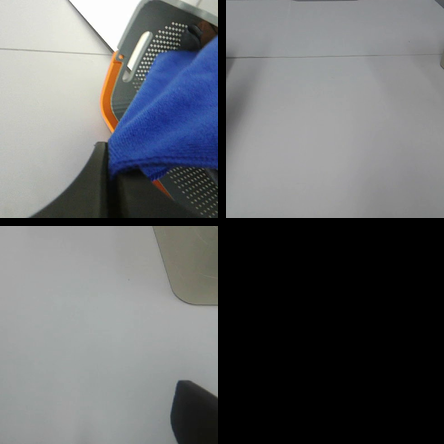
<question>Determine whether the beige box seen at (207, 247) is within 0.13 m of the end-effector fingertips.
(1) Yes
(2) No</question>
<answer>(2) No</answer>
